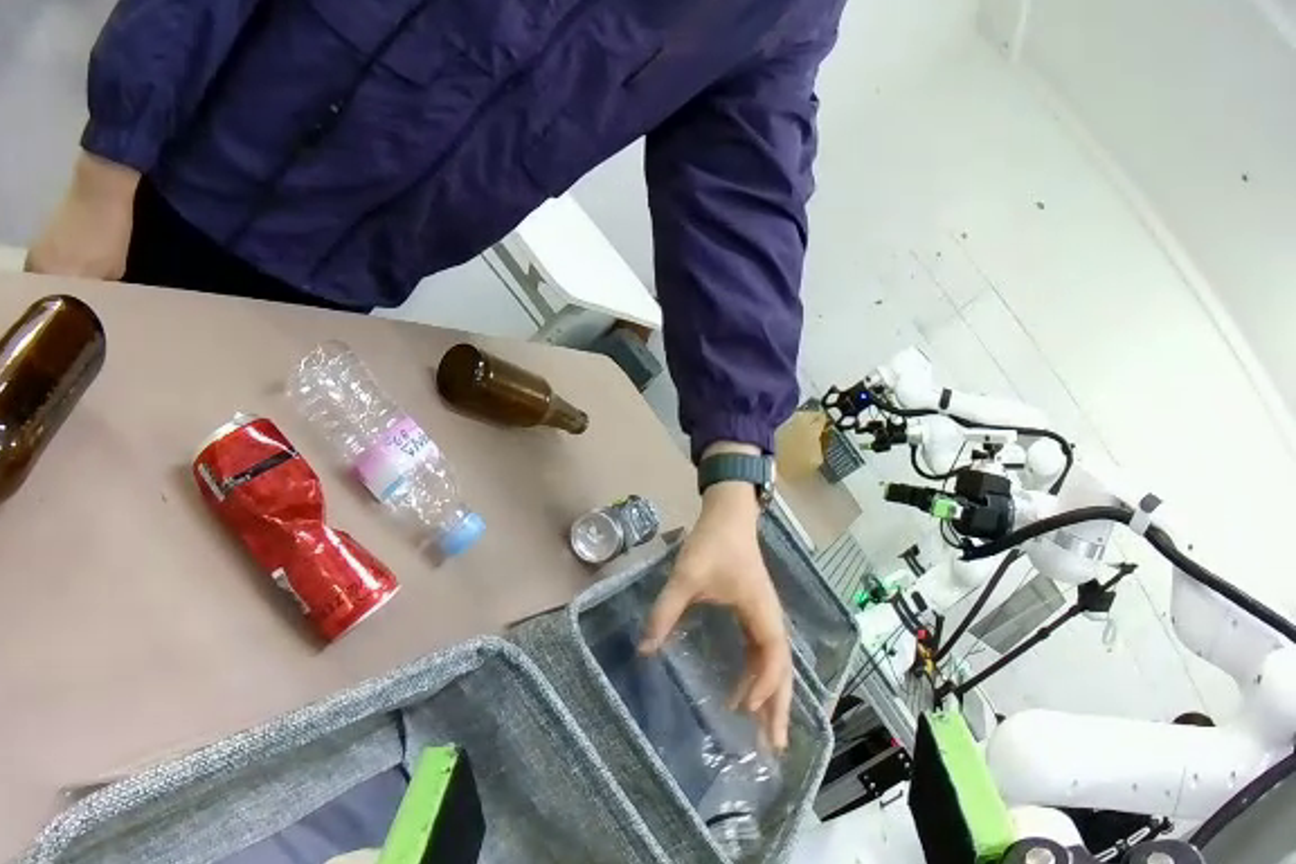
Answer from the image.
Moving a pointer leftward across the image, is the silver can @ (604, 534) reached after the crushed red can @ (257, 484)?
No
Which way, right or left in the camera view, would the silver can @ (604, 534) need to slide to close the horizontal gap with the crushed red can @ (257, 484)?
Left
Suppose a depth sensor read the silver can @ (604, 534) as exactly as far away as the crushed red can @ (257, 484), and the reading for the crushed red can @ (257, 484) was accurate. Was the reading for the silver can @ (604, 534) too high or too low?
Too low
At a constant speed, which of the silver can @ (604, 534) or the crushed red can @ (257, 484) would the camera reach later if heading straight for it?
The silver can
